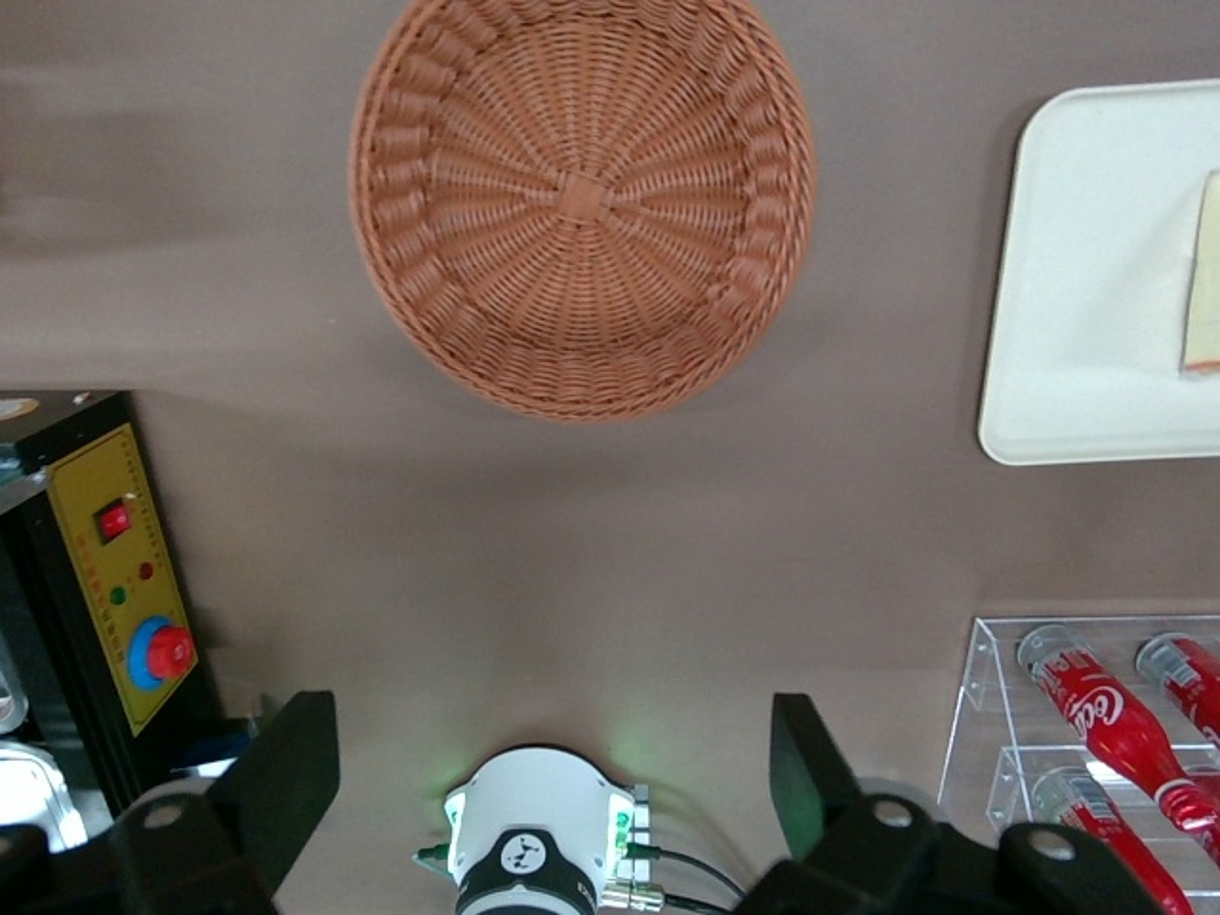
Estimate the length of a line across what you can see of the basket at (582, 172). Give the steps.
Actual span ≈ 28.9 cm
Edge pixels: (353, 210), (811, 210)
Span in the image = 811 − 353 = 458 px
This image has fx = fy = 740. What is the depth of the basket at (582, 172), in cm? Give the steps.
Depth = focal length × actual span / span in the image = 740 × 28.9 / 458 = 46.7 cm
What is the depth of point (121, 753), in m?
0.564
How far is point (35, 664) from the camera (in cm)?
50.8
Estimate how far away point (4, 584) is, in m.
0.483
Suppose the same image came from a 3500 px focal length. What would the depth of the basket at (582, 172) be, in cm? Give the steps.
Depth = focal length × actual span / span in the image = 3500 × 28.9 / 458 = 220.9 cm
